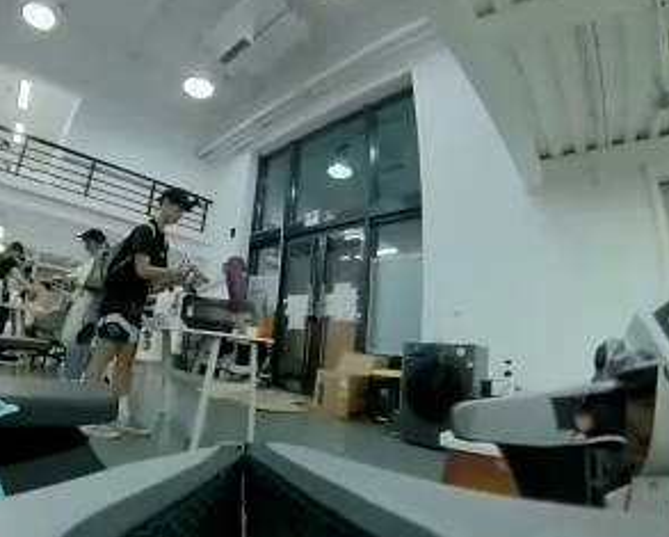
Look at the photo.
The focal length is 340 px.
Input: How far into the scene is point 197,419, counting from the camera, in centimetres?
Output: About 167.3 centimetres
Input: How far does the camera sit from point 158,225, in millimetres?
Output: About 2019 millimetres
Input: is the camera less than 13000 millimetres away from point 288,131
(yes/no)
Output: Yes
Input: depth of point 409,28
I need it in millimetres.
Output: About 4089 millimetres
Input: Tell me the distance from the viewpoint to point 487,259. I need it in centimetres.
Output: About 350.0 centimetres
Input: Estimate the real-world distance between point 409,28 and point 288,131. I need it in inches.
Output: About 96.4 inches
